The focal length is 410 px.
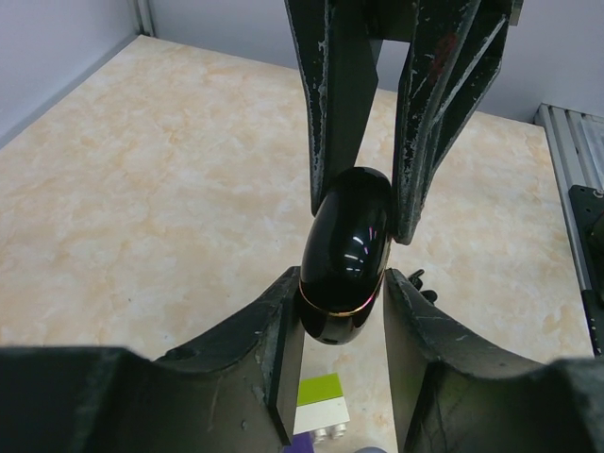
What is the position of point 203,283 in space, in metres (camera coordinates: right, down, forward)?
(-0.097, 0.057, 0.418)

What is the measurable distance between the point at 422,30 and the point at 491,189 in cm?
48.9

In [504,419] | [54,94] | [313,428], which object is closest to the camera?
[504,419]

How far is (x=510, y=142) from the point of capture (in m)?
0.605

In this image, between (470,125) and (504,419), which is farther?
(470,125)

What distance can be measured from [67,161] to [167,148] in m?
0.115

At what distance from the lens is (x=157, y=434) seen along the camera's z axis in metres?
0.045

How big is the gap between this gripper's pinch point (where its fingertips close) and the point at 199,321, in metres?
0.275

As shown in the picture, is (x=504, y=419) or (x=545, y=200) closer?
(x=504, y=419)

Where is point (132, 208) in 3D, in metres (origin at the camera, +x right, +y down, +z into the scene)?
(-0.188, -0.021, 0.476)

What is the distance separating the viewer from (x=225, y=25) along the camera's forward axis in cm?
73.9

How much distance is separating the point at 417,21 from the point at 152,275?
14.94 inches

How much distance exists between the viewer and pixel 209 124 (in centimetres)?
58.2

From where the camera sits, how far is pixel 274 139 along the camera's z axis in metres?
0.571

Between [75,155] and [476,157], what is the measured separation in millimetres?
536

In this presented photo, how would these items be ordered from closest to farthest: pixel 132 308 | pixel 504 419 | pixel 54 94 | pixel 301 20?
pixel 504 419, pixel 301 20, pixel 132 308, pixel 54 94

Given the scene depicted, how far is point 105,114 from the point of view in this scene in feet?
1.906

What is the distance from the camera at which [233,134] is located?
1.874 ft

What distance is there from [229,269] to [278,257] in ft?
0.173

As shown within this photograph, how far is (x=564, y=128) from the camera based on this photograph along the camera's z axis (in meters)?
0.639

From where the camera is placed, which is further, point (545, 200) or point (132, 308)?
point (545, 200)

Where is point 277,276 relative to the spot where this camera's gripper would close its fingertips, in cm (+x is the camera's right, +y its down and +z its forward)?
(-3.9, 3.2, 27.9)

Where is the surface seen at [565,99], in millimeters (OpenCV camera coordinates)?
(460, -222, 665)

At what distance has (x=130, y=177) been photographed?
0.507m

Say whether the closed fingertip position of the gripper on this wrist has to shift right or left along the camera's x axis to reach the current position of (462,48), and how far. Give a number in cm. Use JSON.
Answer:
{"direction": "right", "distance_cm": 3.4}

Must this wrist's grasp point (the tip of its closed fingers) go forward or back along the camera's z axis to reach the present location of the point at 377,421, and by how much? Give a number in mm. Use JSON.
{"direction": "forward", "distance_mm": 190}

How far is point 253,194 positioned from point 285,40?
37.3cm
